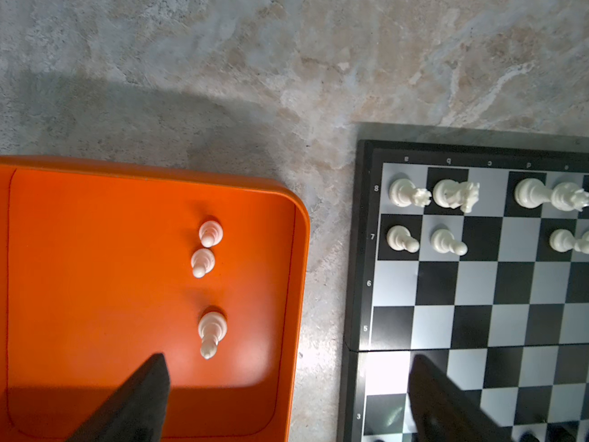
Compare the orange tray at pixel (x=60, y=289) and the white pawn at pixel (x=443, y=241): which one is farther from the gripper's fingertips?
The orange tray

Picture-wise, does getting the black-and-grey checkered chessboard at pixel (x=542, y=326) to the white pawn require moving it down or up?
Up

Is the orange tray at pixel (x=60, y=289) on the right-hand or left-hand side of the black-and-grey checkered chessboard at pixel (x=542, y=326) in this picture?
Left

